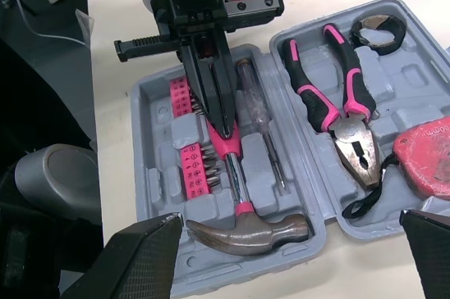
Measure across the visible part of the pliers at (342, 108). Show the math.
Real size ≈ 4.8 cm
Endpoints: (309, 121), (371, 97)
Size in pixels = √((371 - 309)² + (121 - 97)²) = 66 px
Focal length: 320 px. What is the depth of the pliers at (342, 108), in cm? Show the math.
Depth = focal length × real size / size in pixels = 320 × 4.8 / 66 = 23.3 cm
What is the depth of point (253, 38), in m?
0.310
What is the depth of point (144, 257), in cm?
7.2
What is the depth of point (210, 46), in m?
0.229
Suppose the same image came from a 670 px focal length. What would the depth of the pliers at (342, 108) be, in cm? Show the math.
Depth = focal length × real size / size in pixels = 670 × 4.8 / 66 = 48.7 cm
